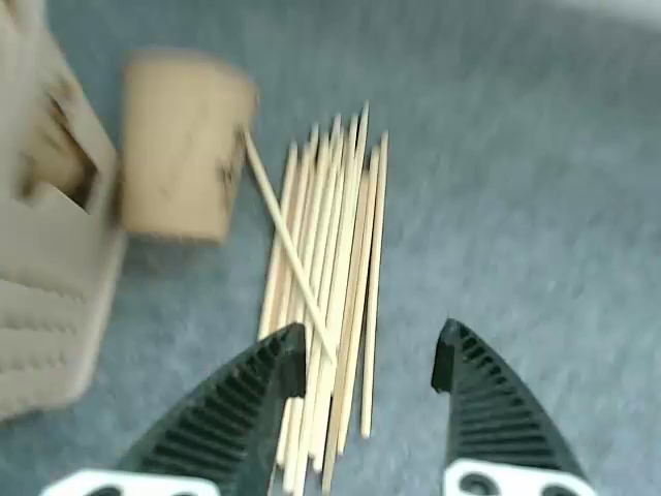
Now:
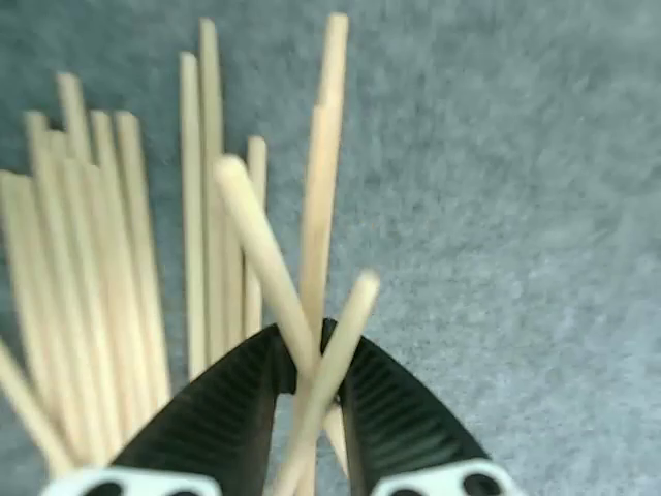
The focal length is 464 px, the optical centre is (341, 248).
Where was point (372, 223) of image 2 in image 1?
[450, 218]
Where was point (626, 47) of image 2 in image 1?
[576, 167]
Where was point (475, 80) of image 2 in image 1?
[505, 165]
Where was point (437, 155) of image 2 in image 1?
[484, 194]
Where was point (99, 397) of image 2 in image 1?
[301, 269]
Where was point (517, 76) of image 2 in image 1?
[525, 168]
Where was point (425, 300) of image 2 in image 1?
[471, 264]
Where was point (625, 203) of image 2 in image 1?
[575, 240]
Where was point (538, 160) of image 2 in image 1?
[533, 208]
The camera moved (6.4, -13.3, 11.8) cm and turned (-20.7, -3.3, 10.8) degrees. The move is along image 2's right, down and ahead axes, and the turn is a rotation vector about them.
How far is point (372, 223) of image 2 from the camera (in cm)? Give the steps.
In image 1: (450, 218)
Lens distortion: small
With the camera's turn undone = (450, 218) rotated by (20.7, 3.3, -10.8) degrees = (466, 10)
Parallax in y = 10 - 223 = -213 px
Pixels from centre = 10 - 248 = -238 px
Depth = (focal length * move down - pixels from centre * move ahead) / parallax = (464 * (-13.3) - (-238) * 11.8) / (-213) = (-6171.2 - (-2808.4)) / (-213) = -3362.8 / (-213) = 15.8 cm
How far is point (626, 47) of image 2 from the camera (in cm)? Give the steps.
In image 1: (576, 167)
Lens distortion: small
With the camera's turn undone = (576, 167) rotated by (20.7, 3.3, -10.8) degrees = (613, -91)
Parallax in y = -91 - 47 = -138 px
Pixels from centre = -91 - 248 = -339 px
Depth = (focal length * move down - pixels from centre * move ahead) / parallax = (464 * (-13.3) - (-339) * 11.8) / (-138) = (-6171.2 - (-4000.2)) / (-138) = -2171 / (-138) = 15.7 cm
